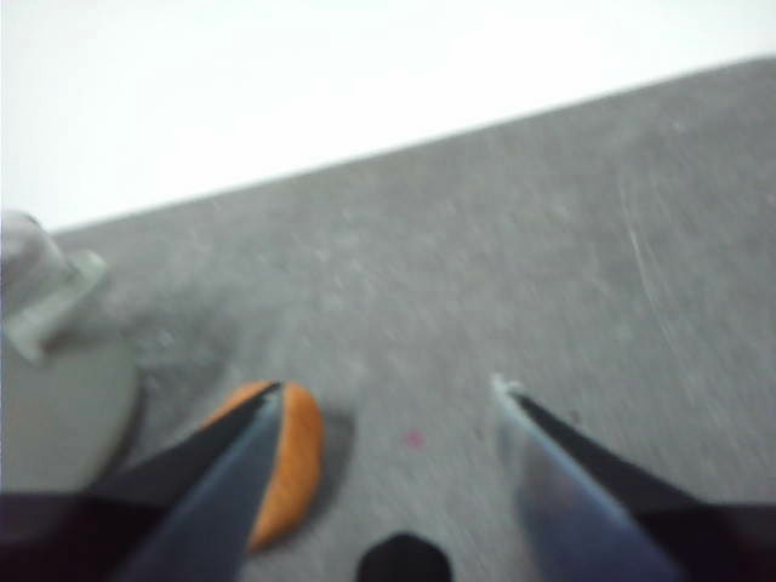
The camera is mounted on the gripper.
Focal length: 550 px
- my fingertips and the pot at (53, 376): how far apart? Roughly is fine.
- 10 inches
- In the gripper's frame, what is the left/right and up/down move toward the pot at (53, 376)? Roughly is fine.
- 7 inches to the left, then 3 inches down
